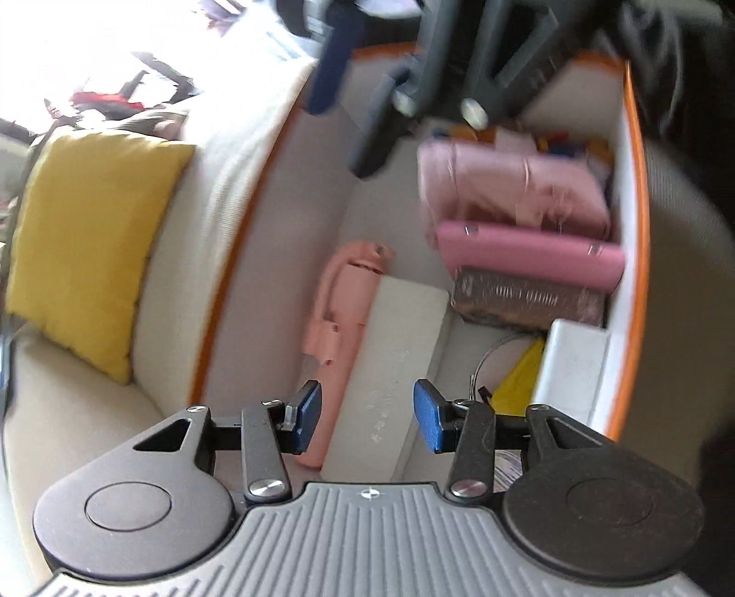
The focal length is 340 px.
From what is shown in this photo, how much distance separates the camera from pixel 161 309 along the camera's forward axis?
434 mm

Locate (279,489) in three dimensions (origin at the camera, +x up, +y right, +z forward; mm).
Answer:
(-36, -19, 60)

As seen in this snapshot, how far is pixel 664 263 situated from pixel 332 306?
25.2 centimetres

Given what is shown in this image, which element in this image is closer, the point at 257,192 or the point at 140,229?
the point at 257,192

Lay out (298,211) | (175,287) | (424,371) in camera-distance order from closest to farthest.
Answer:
(424,371) < (298,211) < (175,287)

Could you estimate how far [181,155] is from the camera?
1.622 feet

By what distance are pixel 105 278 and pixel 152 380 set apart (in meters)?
0.216

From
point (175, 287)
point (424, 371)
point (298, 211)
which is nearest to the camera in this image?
point (424, 371)

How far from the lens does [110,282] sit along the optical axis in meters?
0.474

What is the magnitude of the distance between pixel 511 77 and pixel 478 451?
9.9 cm

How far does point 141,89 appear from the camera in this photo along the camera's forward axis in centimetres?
140.7

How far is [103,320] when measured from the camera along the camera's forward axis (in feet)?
1.570

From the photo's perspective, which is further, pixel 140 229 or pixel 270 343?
pixel 140 229

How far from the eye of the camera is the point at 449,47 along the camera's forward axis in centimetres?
7.8

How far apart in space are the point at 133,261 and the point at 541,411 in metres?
0.629

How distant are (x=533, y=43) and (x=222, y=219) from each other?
398mm

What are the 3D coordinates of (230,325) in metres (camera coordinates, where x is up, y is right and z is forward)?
(-0.011, -0.111, 0.245)

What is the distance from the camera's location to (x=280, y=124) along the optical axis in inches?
9.67

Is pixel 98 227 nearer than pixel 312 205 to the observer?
No

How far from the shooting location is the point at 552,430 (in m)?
0.083

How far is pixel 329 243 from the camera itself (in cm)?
30.6

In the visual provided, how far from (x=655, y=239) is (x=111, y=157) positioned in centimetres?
79.0

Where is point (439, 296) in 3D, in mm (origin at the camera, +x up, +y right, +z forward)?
(10, 44, 238)
